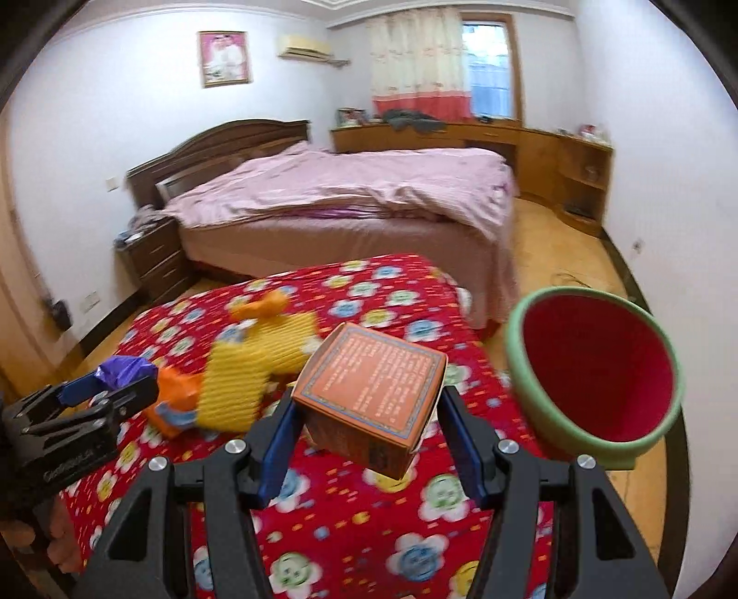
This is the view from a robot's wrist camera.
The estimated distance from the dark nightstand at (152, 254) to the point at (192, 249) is 0.3 m.
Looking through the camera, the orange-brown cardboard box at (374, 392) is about 0.1 m away.
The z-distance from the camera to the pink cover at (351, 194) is 1.0 m.
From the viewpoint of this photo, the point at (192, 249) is 1.6 m away.
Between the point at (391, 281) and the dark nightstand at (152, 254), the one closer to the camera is the point at (391, 281).
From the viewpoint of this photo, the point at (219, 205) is 1.4 m away.
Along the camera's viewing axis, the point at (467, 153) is 1.7 m out.
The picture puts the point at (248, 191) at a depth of 1.5 m.
